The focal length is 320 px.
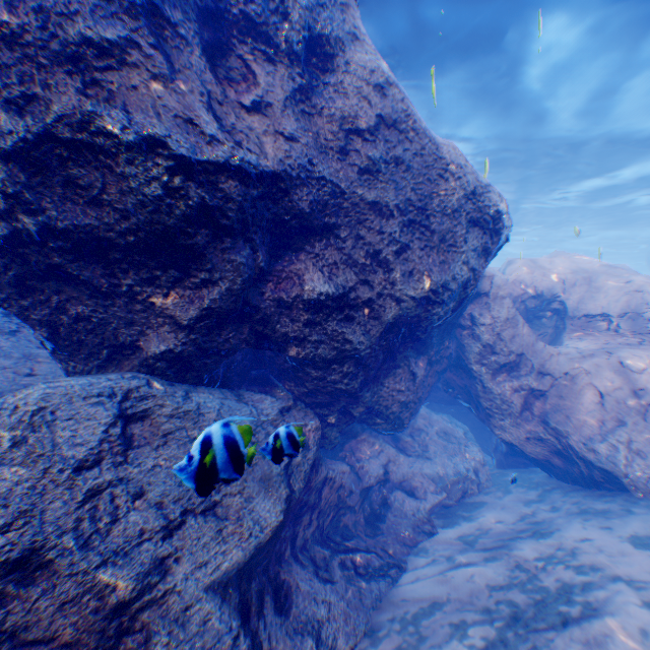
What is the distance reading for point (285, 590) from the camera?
13.7 feet

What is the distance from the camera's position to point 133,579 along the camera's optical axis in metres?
2.81

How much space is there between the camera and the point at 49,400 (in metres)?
2.93

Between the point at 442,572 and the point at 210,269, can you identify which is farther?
the point at 442,572

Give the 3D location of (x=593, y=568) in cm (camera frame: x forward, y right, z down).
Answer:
(410, 339, 307)

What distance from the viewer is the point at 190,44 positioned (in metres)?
3.28

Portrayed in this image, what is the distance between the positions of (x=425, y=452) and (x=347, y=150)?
23.4 ft

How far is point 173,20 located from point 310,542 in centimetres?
712

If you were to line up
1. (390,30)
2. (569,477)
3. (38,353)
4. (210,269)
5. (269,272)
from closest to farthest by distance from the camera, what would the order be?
(210,269) → (269,272) → (38,353) → (569,477) → (390,30)

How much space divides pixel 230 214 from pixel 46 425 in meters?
2.57

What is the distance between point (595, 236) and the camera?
29.9 meters

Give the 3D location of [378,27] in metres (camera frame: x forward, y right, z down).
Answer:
(9.30, 1.53, -8.51)

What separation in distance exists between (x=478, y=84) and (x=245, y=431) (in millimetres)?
14104

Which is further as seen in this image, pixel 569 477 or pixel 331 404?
pixel 569 477

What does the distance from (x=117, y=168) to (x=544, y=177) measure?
2214 centimetres

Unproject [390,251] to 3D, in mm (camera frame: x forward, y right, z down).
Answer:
(4730, 953, -1072)

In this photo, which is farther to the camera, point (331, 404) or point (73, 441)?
point (331, 404)

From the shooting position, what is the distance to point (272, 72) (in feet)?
12.9

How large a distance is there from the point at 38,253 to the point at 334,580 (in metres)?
5.53

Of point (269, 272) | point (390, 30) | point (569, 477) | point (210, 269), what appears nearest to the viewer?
point (210, 269)

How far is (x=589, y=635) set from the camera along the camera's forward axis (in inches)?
128

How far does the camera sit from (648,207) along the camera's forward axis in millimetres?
21984

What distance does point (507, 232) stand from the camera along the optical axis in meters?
5.71
